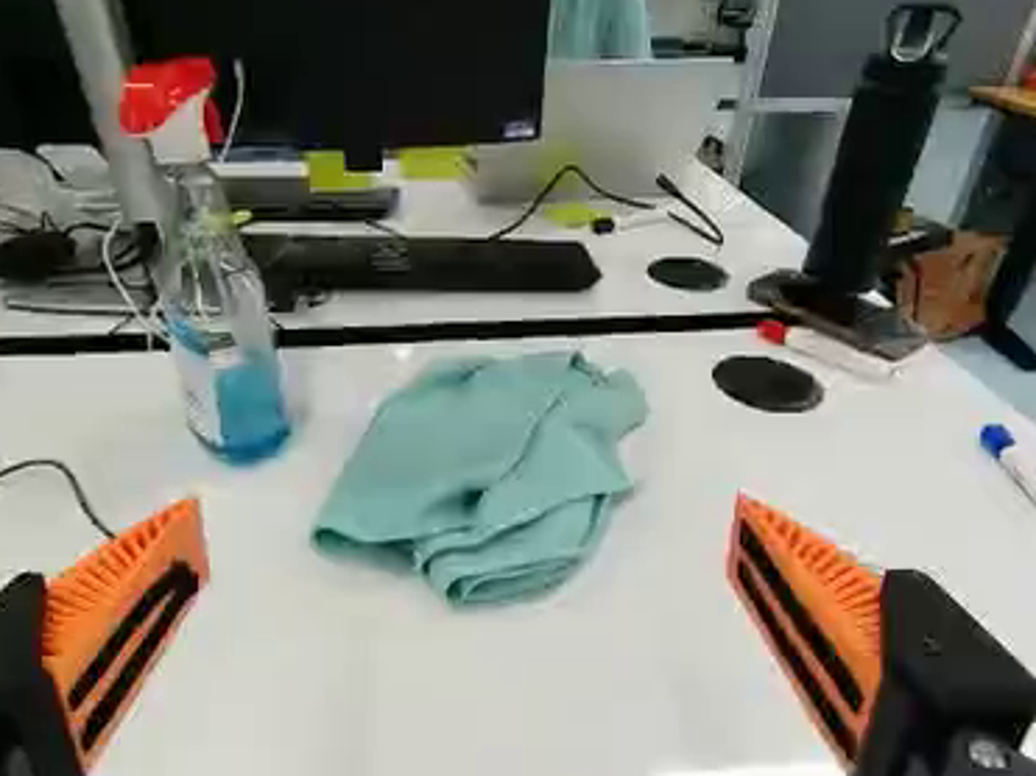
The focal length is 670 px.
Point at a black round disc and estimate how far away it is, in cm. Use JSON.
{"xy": [763, 383], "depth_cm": 57.9}
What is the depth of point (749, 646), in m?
0.362
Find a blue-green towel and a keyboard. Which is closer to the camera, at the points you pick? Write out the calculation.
Blue-green towel: at (484, 481), depth ≈ 42.4 cm
Keyboard: at (294, 260), depth ≈ 71.7 cm
Comparison: 42.4 < 71.7
Answer: blue-green towel
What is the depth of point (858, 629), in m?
0.124
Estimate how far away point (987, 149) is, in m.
2.103
